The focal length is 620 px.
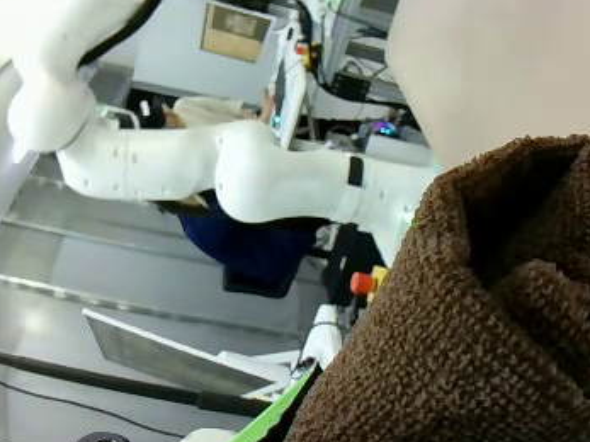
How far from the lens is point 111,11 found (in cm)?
83.6

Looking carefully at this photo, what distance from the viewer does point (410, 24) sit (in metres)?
0.949

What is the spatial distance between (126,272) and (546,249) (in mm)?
4268

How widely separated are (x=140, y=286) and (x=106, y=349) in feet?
10.245

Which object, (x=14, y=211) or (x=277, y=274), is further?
(x=14, y=211)

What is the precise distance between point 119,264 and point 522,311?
4353 mm

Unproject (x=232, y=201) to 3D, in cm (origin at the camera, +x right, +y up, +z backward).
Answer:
(-9.4, 2.9, -92.3)

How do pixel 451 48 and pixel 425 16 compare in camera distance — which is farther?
pixel 425 16

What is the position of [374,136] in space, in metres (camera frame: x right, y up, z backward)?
(0.337, 0.354, -2.592)

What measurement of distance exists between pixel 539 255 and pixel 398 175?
908 millimetres

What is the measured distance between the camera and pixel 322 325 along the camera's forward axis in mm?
1245

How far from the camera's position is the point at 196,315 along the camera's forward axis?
158.03 inches

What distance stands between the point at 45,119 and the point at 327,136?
1.977 m

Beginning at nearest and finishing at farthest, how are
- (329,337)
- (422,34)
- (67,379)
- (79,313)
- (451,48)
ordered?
(67,379), (451,48), (422,34), (329,337), (79,313)

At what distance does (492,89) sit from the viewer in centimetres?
63.1

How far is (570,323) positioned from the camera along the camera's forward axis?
7.4cm

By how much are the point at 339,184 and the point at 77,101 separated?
411 millimetres

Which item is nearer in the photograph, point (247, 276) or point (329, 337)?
point (329, 337)

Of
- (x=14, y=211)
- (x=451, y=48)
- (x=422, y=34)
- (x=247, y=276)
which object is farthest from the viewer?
(x=14, y=211)

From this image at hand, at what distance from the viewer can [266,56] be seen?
3.229 meters

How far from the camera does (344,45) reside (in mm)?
2272

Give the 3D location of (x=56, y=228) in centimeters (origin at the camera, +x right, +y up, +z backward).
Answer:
(-172.4, -6.1, -429.1)

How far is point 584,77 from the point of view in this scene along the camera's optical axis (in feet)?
1.527
